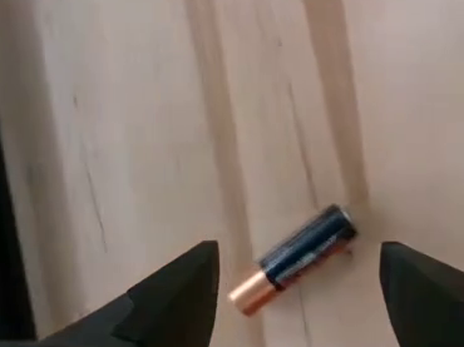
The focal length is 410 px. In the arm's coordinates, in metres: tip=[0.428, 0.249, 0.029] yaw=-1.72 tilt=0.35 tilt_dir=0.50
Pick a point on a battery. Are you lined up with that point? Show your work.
Battery: at (322, 237)
Where the gripper would land: (317, 241)
Gap right in the picture ≈ 0.002 m
Gap up in the picture ≈ 0.002 m
Picture right, in the arm's axes = (cos(yaw), sin(yaw)) = (cos(-1.72), sin(-1.72)) = (-0.149, -0.989)
Picture up, in the arm's axes = (-sin(yaw), cos(yaw)) = (0.989, -0.149)
Move = gap right × picture right + gap up × picture up = 0.002 × (-0.149, -0.989) + 0.002 × (0.989, -0.149) = (0.002, -0.002) m
Target = tip + move = (0.428, 0.249) + (0.002, -0.002) = (0.430, 0.247) m
Distance to move = √(0.002² + (-0.002)²) = 0.003 m
Lined up (within 0.02 m)? 0.003 < 0.02, so yes
